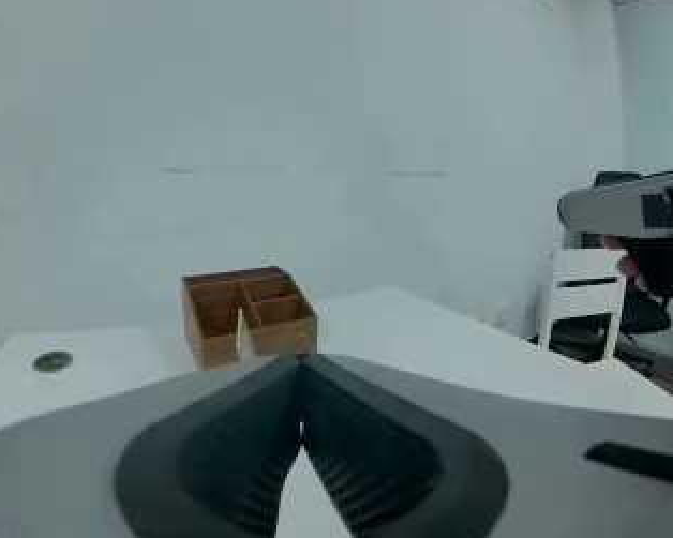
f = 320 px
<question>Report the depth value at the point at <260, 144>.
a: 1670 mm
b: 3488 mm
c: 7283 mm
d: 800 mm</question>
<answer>d: 800 mm</answer>
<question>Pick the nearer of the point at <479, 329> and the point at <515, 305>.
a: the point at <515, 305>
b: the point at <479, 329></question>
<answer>b: the point at <479, 329></answer>
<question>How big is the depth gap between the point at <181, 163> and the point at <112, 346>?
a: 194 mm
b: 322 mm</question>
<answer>a: 194 mm</answer>
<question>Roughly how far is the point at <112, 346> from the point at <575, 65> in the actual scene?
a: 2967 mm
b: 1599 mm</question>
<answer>a: 2967 mm</answer>
